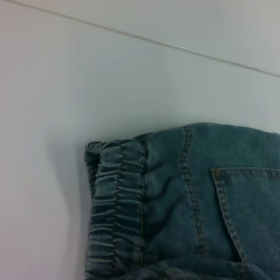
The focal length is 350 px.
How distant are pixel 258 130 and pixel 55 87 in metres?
0.227

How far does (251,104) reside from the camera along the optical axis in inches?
17.31

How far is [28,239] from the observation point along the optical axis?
25.5 cm

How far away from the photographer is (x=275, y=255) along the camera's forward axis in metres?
0.348

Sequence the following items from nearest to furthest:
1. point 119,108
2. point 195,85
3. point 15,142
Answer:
point 15,142 < point 119,108 < point 195,85

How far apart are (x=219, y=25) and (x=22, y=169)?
33.0cm

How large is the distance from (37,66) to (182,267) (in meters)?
0.205

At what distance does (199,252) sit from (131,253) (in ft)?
0.221

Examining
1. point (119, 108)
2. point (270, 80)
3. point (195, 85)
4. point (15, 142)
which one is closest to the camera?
point (15, 142)

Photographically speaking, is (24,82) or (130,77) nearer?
(24,82)

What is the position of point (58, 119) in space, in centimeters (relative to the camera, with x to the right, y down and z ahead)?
(-6.8, -1.7, 29.8)

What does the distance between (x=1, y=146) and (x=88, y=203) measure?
0.266ft

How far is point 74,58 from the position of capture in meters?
0.327

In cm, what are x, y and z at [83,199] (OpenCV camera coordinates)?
(-4.6, 4.8, 28.7)

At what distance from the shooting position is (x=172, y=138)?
324 millimetres

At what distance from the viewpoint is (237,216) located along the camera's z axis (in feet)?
1.131

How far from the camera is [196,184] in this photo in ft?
1.093

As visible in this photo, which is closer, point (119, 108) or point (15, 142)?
point (15, 142)

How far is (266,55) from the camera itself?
0.504 meters

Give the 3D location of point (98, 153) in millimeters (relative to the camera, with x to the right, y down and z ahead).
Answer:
(-34, 11, 288)

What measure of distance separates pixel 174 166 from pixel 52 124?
0.114 meters

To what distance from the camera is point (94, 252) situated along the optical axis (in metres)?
0.261

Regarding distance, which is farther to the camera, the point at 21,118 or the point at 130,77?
the point at 130,77
